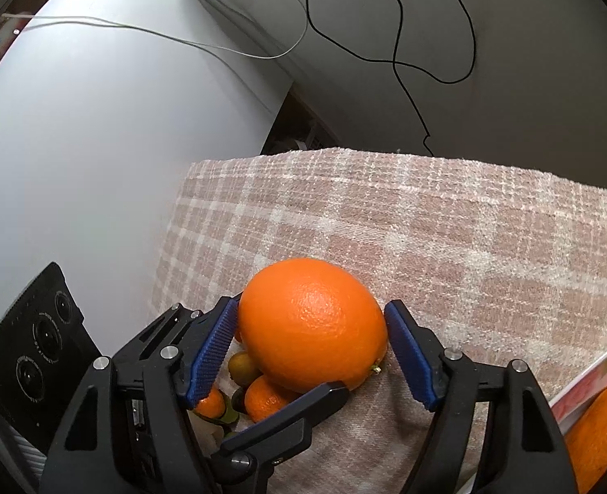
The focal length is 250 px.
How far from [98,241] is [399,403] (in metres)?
0.38

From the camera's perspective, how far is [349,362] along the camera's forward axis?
0.296 ft

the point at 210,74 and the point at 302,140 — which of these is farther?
the point at 302,140

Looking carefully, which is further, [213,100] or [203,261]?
[213,100]

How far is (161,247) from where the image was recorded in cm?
31.8

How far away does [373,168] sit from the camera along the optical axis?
6.23 inches

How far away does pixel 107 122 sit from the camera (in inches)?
9.12

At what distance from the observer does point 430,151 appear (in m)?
0.50

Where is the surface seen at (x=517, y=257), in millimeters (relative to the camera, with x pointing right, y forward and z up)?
(109, 95, -7)

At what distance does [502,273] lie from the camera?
99 millimetres

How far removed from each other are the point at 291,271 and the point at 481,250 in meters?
0.10

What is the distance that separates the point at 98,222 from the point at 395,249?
0.35m

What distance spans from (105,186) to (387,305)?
1.167 ft

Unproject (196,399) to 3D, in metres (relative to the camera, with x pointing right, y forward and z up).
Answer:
(-0.034, 0.063, -0.048)

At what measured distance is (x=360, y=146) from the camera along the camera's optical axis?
61.8 cm

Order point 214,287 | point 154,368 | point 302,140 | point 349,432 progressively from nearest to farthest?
1. point 154,368
2. point 349,432
3. point 214,287
4. point 302,140

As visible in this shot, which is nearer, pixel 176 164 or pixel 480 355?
pixel 480 355

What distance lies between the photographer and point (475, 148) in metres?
0.41

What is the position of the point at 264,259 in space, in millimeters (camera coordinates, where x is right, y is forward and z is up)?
(-30, 195, -10)

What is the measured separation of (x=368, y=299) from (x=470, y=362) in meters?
0.05

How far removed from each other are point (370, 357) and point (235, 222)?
0.17 meters

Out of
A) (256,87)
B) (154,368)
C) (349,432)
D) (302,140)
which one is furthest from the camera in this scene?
(302,140)

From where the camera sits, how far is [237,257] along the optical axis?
0.21 metres
